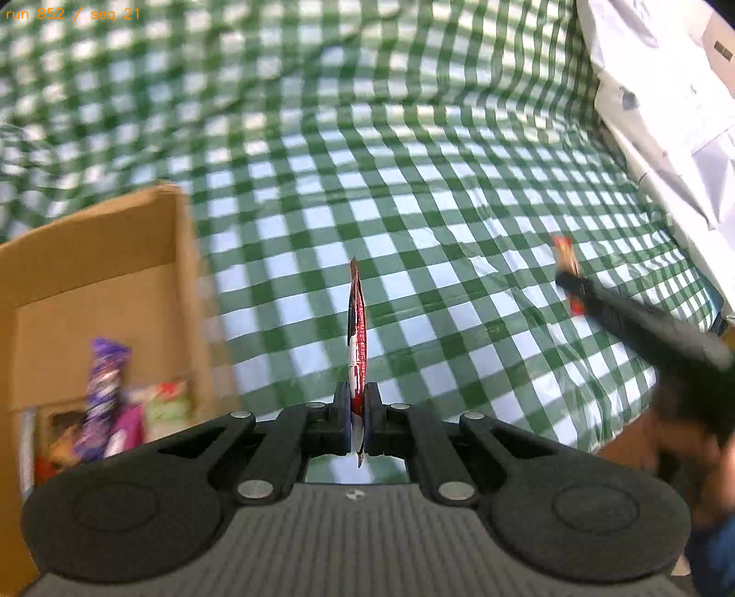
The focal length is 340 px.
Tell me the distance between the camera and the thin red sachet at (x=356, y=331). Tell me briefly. Somewhere near 15.8 cm.
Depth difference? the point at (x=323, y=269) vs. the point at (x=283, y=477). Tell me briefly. Around 31.6 cm deeper.
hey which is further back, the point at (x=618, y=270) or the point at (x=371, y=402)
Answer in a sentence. It would be the point at (x=618, y=270).
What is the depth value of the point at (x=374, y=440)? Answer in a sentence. It's about 9.6 cm away.
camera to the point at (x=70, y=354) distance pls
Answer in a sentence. It's 25.9 cm away.
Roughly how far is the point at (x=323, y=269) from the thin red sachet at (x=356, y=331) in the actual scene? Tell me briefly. About 23.0 cm.
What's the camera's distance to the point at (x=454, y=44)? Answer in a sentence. It's roughly 46.5 cm from the lens.
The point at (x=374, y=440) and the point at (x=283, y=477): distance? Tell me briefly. Roughly 4.0 cm in a straight line.
